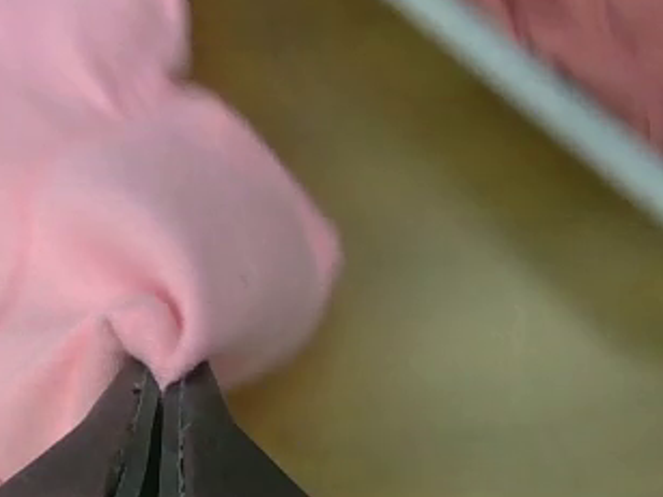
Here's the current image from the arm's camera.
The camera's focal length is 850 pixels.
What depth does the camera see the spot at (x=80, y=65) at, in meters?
0.42 m
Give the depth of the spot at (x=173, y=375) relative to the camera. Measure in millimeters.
124 mm
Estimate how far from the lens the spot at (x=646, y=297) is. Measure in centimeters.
39 cm
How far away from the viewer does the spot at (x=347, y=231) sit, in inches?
16 in
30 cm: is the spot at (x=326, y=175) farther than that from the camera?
yes
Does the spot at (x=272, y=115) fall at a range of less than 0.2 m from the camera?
no
